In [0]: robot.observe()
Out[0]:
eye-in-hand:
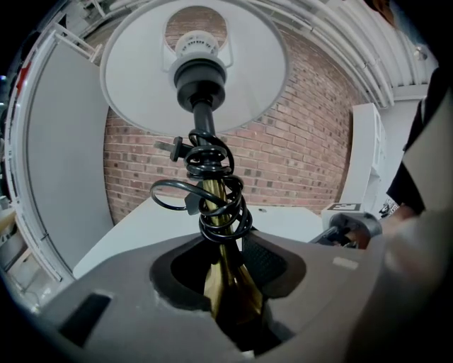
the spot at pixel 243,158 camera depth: 655 mm
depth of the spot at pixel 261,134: 632 mm
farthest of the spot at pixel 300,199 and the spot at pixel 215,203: the spot at pixel 300,199
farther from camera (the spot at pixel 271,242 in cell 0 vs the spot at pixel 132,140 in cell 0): the spot at pixel 132,140 in cell 0
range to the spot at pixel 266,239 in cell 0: 68 mm
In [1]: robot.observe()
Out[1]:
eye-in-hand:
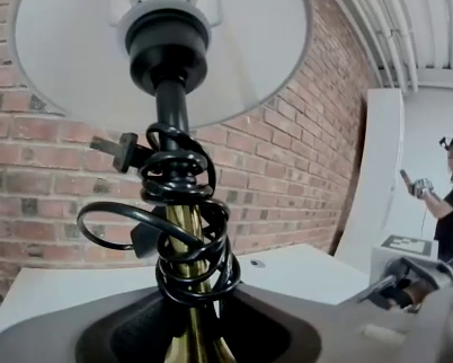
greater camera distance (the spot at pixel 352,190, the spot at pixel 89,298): the spot at pixel 352,190
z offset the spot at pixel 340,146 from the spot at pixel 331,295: 532 mm
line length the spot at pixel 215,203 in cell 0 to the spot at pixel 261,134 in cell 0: 670 mm
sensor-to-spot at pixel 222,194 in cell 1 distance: 530 mm
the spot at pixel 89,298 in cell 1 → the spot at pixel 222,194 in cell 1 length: 450 mm
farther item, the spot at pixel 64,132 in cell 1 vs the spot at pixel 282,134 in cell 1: the spot at pixel 282,134 in cell 1
